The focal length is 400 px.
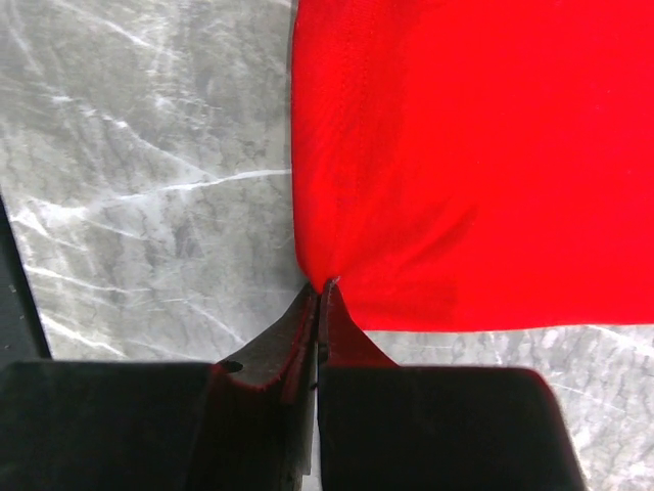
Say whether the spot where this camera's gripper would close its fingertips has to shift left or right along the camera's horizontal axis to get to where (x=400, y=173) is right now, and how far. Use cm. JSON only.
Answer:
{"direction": "right", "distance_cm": 2.7}

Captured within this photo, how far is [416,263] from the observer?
5.85 inches

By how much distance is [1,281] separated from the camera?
13.7cm

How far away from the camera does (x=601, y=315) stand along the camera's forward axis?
0.170 meters

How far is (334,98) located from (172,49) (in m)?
0.048

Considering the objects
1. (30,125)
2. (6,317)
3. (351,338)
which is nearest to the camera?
(351,338)

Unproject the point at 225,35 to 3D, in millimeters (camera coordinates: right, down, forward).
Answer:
(-31, -58, 111)

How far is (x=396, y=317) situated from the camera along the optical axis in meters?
0.159

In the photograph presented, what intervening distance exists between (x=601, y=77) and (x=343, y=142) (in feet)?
0.271

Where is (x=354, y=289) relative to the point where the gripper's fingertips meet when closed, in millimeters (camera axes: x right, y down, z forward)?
(12, -1, 2)

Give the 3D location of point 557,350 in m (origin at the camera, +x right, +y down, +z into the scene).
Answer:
(0.100, 0.048, 0.180)

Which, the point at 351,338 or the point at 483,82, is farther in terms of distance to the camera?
the point at 483,82

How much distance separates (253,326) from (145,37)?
0.338 ft

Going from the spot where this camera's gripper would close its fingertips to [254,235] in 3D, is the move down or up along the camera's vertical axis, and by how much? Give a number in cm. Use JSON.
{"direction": "up", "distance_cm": 2.1}

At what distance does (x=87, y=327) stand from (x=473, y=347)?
15.6 centimetres

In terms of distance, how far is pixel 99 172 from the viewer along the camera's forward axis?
12.5 centimetres

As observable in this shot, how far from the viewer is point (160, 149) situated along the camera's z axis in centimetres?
12.4

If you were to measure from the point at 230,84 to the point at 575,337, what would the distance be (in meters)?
0.174

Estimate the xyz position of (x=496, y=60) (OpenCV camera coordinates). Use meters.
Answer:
(0.048, -0.054, 0.118)

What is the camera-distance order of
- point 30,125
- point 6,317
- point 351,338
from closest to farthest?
point 351,338 → point 30,125 → point 6,317

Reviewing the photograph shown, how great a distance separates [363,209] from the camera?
13.7cm

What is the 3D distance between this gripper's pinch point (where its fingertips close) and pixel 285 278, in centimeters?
1.4

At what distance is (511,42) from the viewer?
116 mm

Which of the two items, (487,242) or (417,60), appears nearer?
(417,60)

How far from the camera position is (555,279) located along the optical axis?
0.521ft

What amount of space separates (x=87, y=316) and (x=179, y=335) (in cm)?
3.3
